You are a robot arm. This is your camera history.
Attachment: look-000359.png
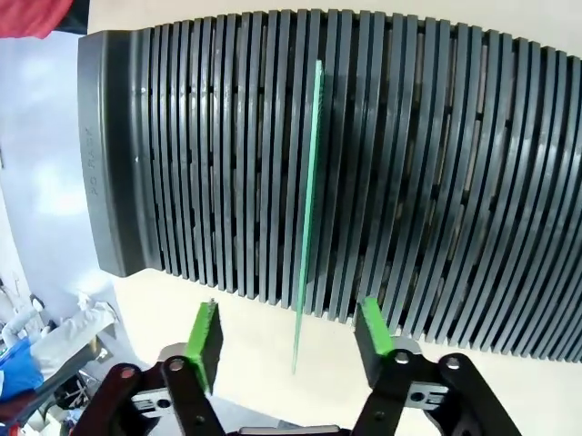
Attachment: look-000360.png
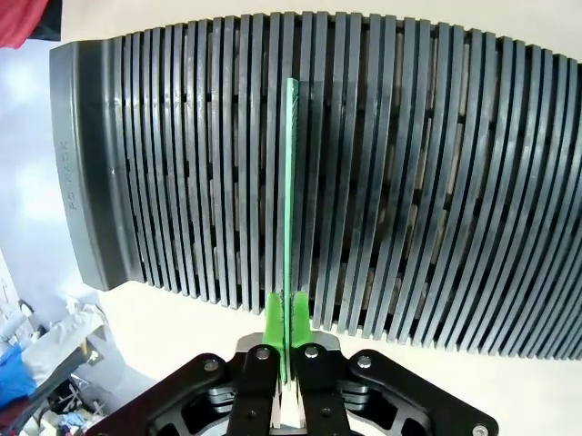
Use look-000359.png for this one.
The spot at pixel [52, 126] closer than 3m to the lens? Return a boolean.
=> true
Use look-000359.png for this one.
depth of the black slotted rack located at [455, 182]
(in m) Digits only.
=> 0.151
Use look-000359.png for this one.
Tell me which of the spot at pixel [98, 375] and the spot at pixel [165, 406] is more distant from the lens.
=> spot at pixel [98, 375]
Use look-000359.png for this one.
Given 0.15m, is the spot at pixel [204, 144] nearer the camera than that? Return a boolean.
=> false
